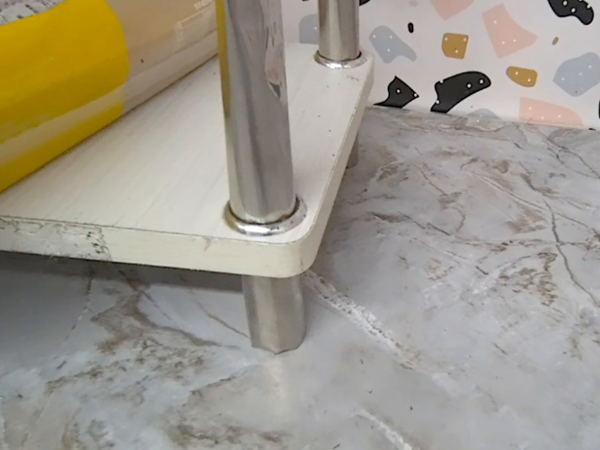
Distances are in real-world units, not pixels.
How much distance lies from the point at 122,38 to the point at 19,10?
0.107m

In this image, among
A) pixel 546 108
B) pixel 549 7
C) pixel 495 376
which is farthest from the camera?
pixel 546 108

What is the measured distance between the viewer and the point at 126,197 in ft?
0.803

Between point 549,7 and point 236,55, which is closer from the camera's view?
point 236,55

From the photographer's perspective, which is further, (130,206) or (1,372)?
(1,372)

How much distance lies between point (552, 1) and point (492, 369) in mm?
308

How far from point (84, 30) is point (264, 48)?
0.105m

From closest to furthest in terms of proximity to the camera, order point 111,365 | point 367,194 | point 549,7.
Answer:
point 111,365 < point 367,194 < point 549,7

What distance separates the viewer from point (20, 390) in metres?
0.258

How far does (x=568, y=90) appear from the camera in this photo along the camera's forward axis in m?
0.447

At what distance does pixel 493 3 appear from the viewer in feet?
1.424

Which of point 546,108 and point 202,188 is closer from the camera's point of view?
point 202,188

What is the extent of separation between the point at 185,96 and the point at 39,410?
154 millimetres

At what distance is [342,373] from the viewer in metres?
0.247

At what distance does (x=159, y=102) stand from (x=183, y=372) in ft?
0.429

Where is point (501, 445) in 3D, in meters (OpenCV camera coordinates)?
(0.080, 0.082, 0.210)

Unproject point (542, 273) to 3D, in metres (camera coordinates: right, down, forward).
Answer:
(0.132, 0.025, 0.287)

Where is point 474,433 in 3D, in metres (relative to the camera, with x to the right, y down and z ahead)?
(0.070, 0.079, 0.216)

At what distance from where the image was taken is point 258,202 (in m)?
0.217

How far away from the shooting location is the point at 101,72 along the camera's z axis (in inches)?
10.70

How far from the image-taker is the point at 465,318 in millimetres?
265

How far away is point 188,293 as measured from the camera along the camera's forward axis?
29.6 cm

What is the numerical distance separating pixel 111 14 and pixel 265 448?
18.4 centimetres
